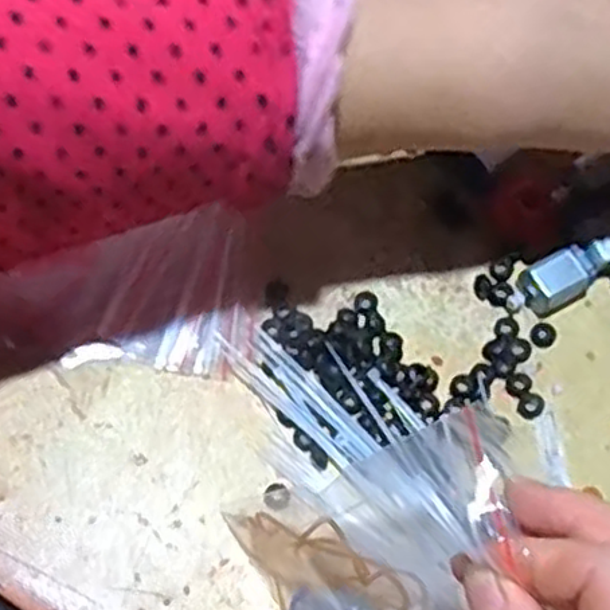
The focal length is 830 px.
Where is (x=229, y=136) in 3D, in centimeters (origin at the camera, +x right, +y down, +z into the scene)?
(-2.4, -4.8, 26.0)

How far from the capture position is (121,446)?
319 mm

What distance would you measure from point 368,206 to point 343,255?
2.6 centimetres

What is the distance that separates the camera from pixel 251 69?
0.838 feet

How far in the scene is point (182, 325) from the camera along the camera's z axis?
342 mm

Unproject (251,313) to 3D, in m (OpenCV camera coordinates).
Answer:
(-0.023, 0.005, 0.348)

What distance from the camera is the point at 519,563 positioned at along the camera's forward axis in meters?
0.219

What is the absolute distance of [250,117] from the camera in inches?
10.22

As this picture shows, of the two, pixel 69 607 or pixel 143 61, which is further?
pixel 69 607

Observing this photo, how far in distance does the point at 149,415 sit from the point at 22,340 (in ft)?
0.208

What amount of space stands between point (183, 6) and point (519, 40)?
10.8 cm

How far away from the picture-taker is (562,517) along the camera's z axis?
0.234 m

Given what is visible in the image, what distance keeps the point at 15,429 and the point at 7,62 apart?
148 millimetres

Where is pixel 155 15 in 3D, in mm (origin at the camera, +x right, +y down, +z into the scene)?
(-43, -78, 244)

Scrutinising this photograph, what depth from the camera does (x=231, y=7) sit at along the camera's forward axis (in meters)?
0.253

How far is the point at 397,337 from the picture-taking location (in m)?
0.350

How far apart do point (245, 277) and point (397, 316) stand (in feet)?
0.214

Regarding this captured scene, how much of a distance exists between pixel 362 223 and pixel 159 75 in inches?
5.87

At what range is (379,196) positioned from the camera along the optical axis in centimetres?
38.0
